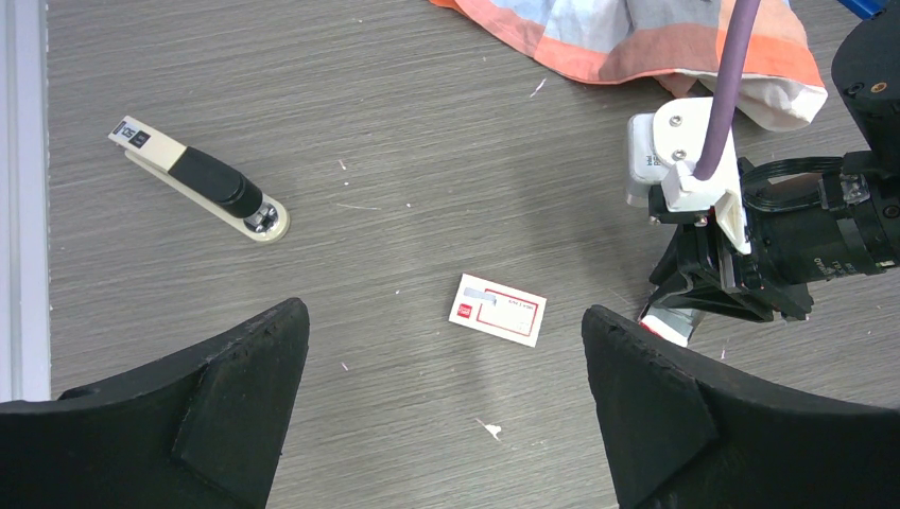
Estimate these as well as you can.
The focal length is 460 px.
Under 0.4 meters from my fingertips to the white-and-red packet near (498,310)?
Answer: Yes.
